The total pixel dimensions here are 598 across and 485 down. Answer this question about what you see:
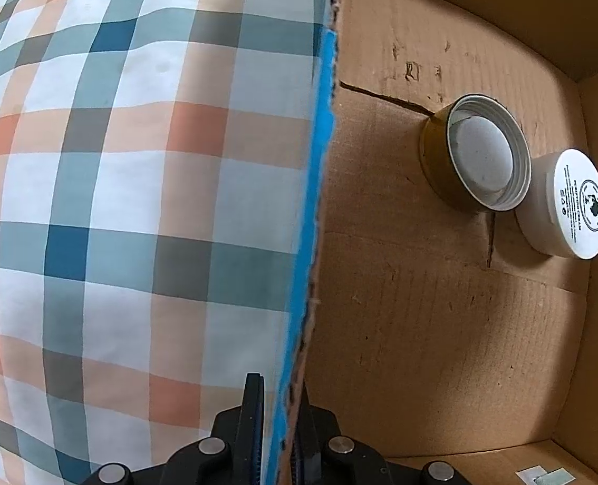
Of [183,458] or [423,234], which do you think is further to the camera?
[423,234]

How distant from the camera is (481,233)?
174mm

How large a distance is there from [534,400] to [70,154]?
34.9 centimetres

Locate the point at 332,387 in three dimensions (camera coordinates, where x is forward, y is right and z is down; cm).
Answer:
(15.6, 1.9, 7.5)

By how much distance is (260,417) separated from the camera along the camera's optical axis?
83 millimetres

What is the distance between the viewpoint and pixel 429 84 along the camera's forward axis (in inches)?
6.77

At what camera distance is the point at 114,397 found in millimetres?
146

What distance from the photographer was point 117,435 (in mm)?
145

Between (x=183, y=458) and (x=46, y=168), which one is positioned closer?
(x=183, y=458)

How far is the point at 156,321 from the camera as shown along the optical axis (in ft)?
0.499

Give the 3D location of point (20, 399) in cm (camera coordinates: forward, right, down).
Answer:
(13.7, -18.8, 9.7)

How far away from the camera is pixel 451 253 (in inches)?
6.67

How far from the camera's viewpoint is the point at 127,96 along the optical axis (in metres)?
0.156

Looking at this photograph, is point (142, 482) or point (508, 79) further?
point (508, 79)

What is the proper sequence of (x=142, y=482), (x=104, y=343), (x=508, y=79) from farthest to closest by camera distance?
(x=508, y=79), (x=104, y=343), (x=142, y=482)

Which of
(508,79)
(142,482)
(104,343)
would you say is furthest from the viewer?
(508,79)

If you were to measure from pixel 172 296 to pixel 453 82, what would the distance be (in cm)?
21.2

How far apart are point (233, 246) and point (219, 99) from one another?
8.2 centimetres

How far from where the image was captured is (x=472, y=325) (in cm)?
16.6

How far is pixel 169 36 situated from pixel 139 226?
123 mm

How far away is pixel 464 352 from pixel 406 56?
0.182 meters

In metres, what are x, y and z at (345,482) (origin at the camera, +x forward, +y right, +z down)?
(0.062, 0.013, 0.057)

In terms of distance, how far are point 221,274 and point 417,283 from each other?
102 mm
